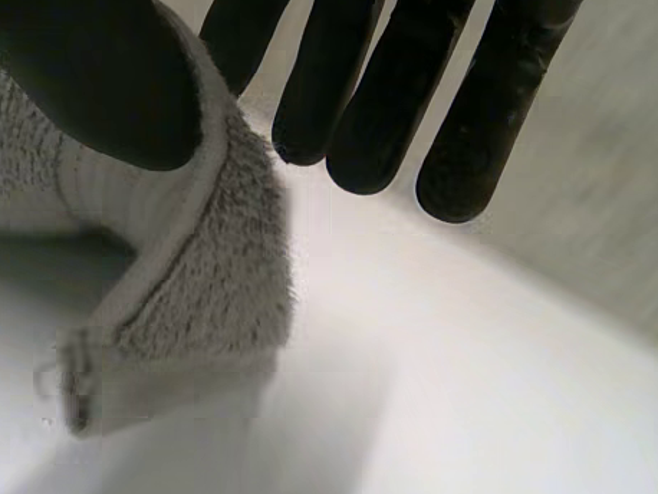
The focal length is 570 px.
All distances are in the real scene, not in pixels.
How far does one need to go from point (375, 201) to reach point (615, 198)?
0.232 metres

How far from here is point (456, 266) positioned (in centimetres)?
51.8

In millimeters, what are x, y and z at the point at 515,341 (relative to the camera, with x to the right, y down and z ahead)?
(136, 69, 435)

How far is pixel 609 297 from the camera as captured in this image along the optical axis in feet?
1.969

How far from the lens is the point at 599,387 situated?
436mm

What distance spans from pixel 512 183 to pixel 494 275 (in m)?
0.107

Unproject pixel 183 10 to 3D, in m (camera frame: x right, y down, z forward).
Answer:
(-0.171, -0.278, 0.636)

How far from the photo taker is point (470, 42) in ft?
1.822

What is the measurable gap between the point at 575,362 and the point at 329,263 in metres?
0.210

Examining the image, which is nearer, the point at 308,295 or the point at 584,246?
the point at 308,295

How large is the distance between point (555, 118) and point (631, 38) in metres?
0.094

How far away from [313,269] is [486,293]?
0.612 ft

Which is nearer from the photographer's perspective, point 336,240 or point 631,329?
point 336,240

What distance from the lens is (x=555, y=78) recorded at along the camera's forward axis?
0.551 meters

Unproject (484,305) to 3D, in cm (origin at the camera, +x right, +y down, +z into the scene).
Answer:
(12.4, 4.6, 46.8)

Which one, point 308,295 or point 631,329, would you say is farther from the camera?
point 631,329

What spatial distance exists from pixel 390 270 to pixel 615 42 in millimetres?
314

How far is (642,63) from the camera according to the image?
1.732 feet

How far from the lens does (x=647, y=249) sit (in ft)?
1.888

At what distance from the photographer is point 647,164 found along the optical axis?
553mm

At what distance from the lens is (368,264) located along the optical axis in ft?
1.397
